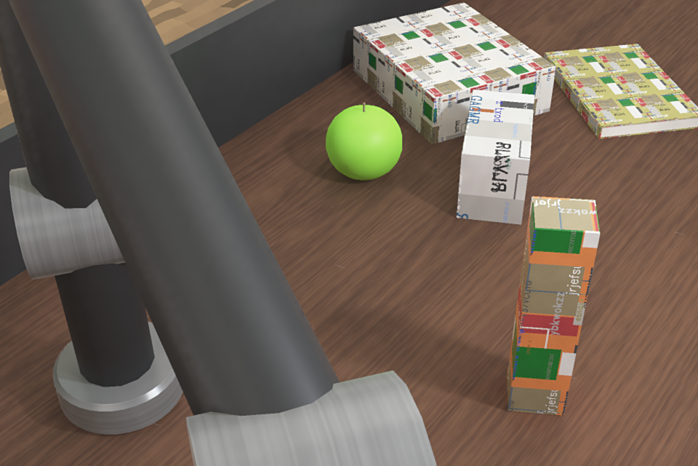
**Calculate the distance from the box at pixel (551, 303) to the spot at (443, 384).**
roughly 14.3 cm

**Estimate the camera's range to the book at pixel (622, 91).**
Maybe 113.6 cm.

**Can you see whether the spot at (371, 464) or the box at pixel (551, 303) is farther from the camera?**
I'd go with the box at pixel (551, 303).

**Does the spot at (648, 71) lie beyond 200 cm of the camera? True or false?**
False.

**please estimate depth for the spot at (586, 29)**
Somewhere near 130.9 cm.

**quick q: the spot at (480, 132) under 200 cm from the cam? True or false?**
True.

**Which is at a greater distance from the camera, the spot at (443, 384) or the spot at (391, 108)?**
The spot at (391, 108).

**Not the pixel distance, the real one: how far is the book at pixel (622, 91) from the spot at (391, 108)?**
Just about 28.3 cm.

